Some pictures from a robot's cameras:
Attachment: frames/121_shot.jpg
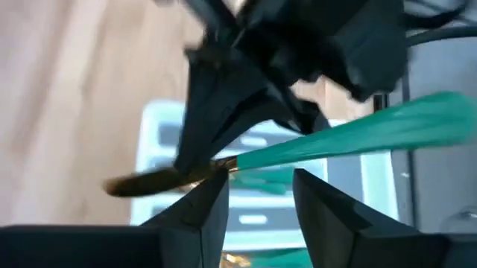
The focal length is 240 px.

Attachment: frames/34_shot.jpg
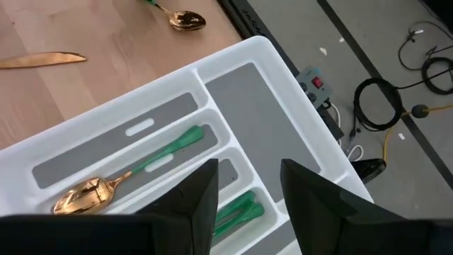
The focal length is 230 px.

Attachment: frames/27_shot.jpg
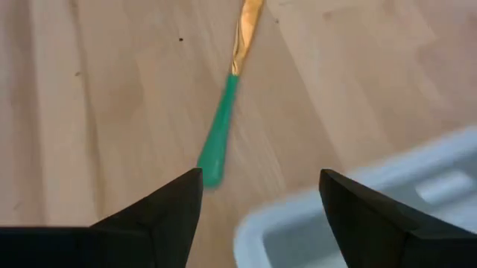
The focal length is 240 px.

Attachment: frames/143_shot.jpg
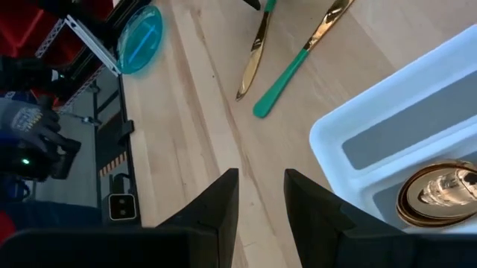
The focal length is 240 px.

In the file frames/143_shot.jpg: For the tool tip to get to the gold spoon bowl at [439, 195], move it 5.4 in right, 1.8 in down and 2.1 in forward.
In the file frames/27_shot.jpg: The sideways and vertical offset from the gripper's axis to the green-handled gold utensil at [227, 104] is 0.8 in left and 0.3 in up.
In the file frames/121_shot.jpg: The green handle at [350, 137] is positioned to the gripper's right.
